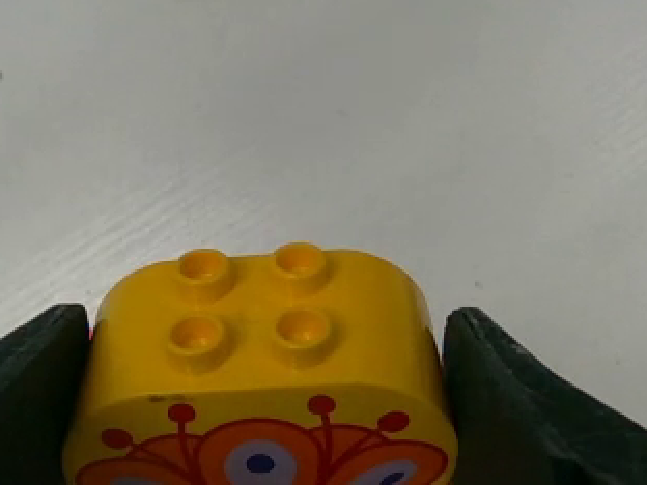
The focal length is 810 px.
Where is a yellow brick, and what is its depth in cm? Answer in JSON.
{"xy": [262, 398], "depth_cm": 11.9}
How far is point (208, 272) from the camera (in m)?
0.138
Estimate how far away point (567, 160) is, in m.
0.325
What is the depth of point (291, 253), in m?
0.137
